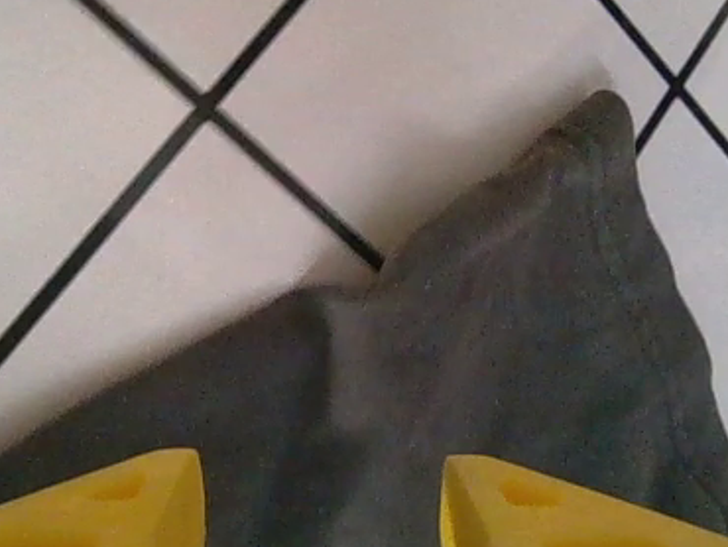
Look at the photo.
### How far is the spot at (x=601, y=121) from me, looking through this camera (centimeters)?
20.8cm.

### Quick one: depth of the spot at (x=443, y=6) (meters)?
0.191m.

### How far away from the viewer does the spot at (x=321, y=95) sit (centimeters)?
17.8cm.

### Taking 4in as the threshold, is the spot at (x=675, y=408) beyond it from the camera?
Yes.

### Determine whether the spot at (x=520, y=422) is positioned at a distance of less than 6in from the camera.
No.

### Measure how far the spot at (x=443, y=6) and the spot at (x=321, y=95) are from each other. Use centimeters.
4.1cm.

